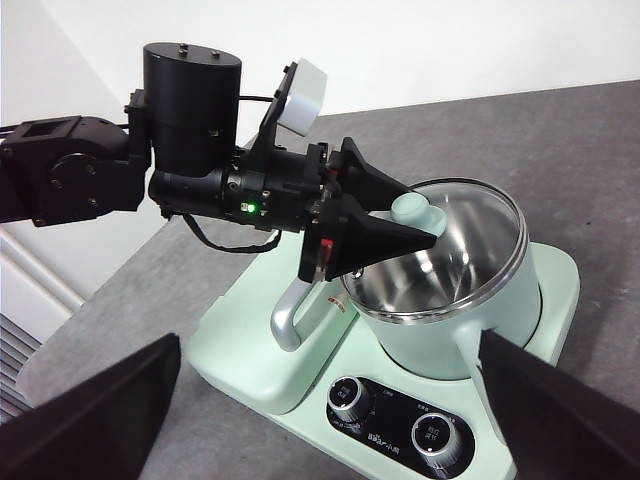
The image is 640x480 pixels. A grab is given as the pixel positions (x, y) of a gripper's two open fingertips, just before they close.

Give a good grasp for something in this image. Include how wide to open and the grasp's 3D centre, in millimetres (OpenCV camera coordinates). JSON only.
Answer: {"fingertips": [[343, 367], [361, 444]], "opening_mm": 76, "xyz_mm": [20, 143, 393]}

